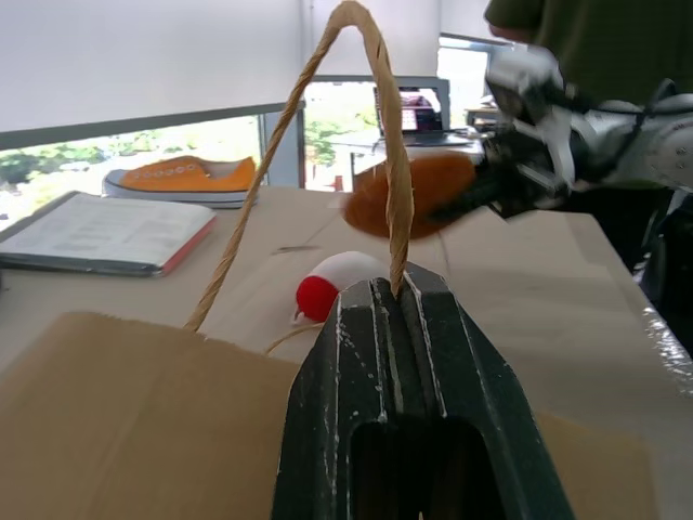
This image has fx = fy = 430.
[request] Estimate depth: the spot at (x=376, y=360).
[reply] around 6.3 centimetres
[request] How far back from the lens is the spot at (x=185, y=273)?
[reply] around 47.2 centimetres
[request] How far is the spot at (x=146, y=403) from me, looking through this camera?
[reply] around 10.4 centimetres
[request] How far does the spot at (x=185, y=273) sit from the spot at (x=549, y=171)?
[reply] around 37.1 centimetres
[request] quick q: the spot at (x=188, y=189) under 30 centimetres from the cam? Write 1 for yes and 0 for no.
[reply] 0
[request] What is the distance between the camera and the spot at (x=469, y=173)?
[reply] around 31.4 centimetres
